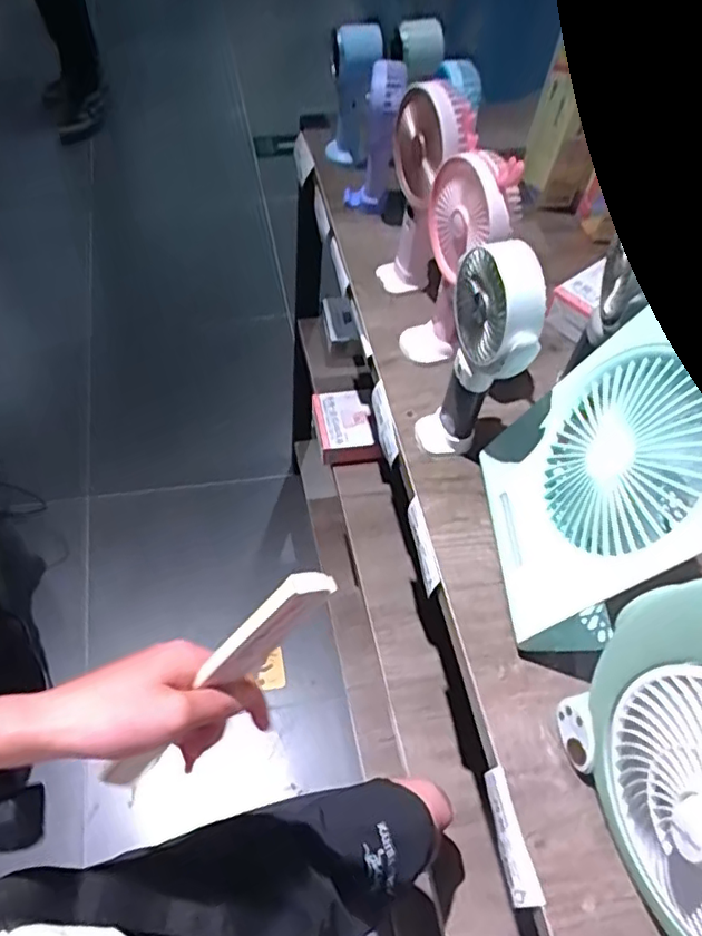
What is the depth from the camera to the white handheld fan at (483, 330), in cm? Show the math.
Opposite edges: (518, 238), (458, 455)
Actual span parallel to the image plane ~ 20.3 cm
Span in pixels = sqrt((518 - 458)**2 + (455 - 238)**2) = 225 px
Focal length ~ 660 px
Distance = focal length * actual span / span in pixels = 660 * 20.3 / 225 = 59.5 cm
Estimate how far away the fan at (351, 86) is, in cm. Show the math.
Opposite edges: (358, 23), (351, 165)
Actual span parallel to the image plane ~ 19.6 cm
Span in pixels = sqrt((358 - 351)**2 + (165 - 23)**2) = 142 px
Distance = focal length * actual span / span in pixels = 660 * 19.6 / 142 = 91.1 cm
